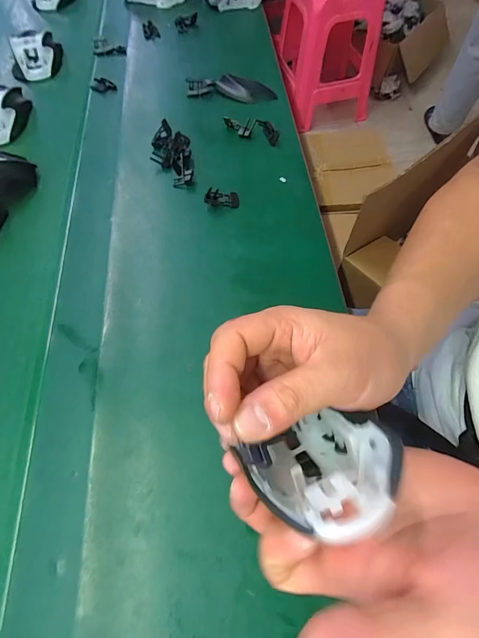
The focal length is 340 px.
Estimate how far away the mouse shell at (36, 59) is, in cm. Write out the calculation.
Edge pixels: (11, 51), (63, 51)
Real size ≈ 8.1 cm
Apparent size = 63 − 11 = 52 px
Depth = focal length × real size / apparent size = 340 × 8.1 / 52 = 53.0 cm
